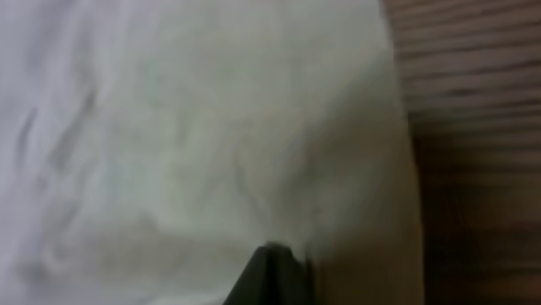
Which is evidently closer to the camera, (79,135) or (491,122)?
(491,122)

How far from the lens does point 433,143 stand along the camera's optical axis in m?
0.09

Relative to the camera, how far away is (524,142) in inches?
3.03

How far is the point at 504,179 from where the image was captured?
78 millimetres

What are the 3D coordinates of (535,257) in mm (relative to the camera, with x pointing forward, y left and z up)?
(75, -68, -27)

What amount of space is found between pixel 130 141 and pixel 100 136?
1.8cm

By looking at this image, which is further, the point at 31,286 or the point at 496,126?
the point at 31,286

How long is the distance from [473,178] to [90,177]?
15.5 centimetres

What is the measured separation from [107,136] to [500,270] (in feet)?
0.52

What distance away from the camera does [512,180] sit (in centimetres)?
7.8

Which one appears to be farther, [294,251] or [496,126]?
[294,251]

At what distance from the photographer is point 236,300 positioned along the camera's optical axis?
60 millimetres

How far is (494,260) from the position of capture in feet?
0.26

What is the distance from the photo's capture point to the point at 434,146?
0.09 metres

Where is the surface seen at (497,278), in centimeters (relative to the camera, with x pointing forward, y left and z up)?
(7.8, -6.1, -3.4)

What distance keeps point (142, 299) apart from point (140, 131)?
0.242 ft

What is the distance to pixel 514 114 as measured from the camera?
0.08 meters
